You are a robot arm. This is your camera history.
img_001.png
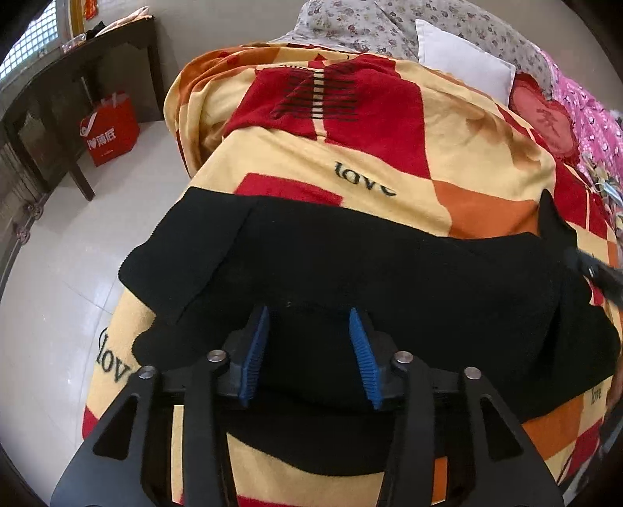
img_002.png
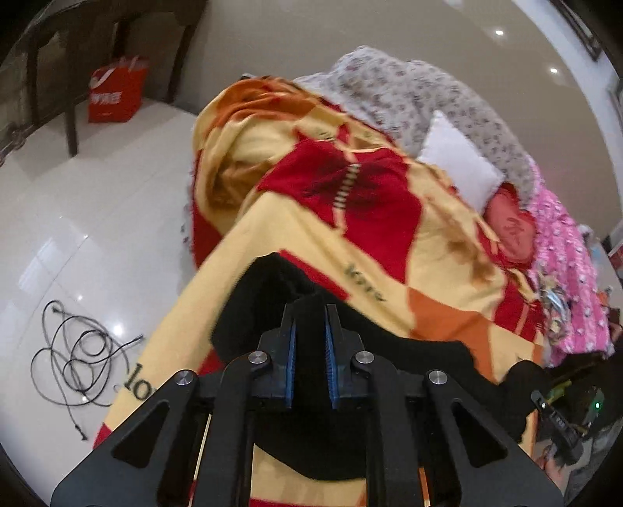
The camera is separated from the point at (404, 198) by thirty-four centimetres.
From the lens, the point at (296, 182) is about thirty-one centimetres away.
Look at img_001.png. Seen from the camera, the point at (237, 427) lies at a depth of nine centimetres.
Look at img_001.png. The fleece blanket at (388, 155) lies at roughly twenty-three centimetres from the camera.
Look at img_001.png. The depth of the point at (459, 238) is eighteen centimetres.
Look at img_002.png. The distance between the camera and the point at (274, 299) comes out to eighteen centimetres.
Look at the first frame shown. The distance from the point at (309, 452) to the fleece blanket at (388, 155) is twenty-six centimetres.
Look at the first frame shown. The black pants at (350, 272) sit thirteen centimetres from the camera.
